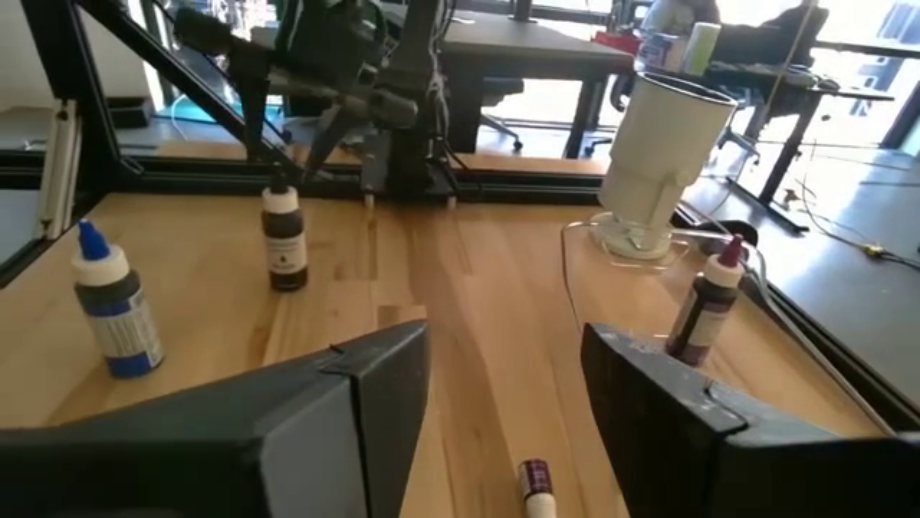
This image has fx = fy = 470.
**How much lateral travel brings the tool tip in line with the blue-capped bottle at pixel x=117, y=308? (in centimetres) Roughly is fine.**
24 left

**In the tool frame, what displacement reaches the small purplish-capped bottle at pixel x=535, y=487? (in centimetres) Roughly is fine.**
3 right, 17 down and 12 forward

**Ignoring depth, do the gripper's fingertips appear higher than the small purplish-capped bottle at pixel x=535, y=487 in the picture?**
Yes

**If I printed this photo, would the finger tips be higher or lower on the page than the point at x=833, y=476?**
Higher

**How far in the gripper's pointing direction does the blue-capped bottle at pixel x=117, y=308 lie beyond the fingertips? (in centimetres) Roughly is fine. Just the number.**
18

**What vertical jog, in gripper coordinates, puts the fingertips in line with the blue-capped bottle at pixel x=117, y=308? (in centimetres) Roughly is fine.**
8 down

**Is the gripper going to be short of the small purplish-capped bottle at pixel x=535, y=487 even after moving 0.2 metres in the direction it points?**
No

